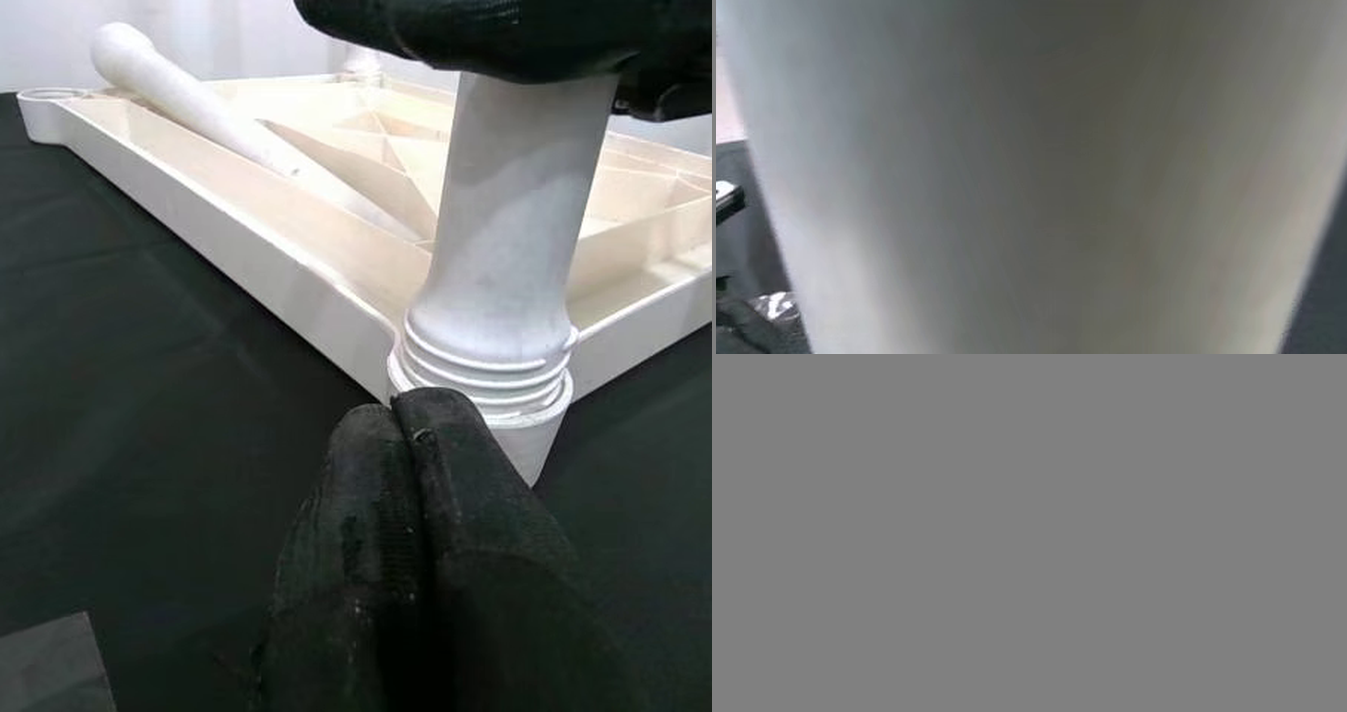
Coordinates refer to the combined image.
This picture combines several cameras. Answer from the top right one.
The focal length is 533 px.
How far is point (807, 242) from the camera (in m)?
0.053
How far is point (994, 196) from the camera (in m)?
0.045
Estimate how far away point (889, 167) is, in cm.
4.6
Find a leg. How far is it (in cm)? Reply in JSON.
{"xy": [1033, 172], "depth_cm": 4.4}
